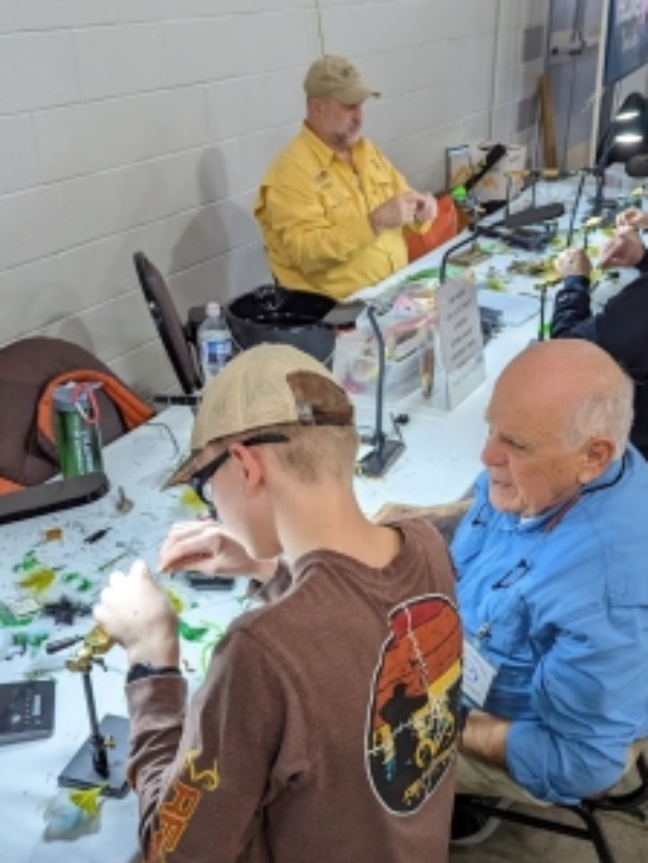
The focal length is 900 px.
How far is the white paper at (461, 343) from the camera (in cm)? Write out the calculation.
Edges: (459, 276), (454, 408)
True size ≈ 33.5 cm
Size in pixels = √((459 - 454)² + (408 - 276)²) = 132 px
Depth = focal length × true size / size in pixels = 900 × 33.5 / 132 = 228.4 cm
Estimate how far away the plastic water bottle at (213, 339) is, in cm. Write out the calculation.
Edges: (216, 301), (205, 388)
True size ≈ 21.3 cm
Size in pixels = √((216 - 205)² + (388 - 301)²) = 88 px
Depth = focal length × true size / size in pixels = 900 × 21.3 / 88 = 217.8 cm
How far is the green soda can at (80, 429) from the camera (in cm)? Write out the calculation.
Edges: (74, 380), (78, 476)
True size ≈ 19.9 cm
Size in pixels = √((78 - 74)² + (476 - 380)²) = 96 px
Depth = focal length × true size / size in pixels = 900 × 19.9 / 96 = 186.6 cm
